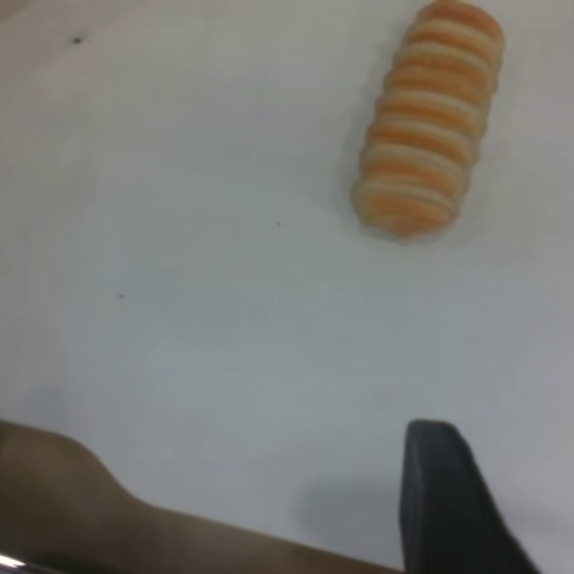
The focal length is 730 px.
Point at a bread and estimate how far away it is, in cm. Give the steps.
Position in the image: (429, 120)
Endpoints: (376, 100), (483, 137)
Size in the image = √((483 − 376)² + (137 − 100)²) = 113 px
True size ≈ 6.4 cm
Distance from the camera = focal length × true size ÷ size in the image = 730 × 6.4 ÷ 113 = 41.3 cm
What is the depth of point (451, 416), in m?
0.40
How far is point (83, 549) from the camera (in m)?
1.20
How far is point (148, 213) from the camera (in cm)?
43.6
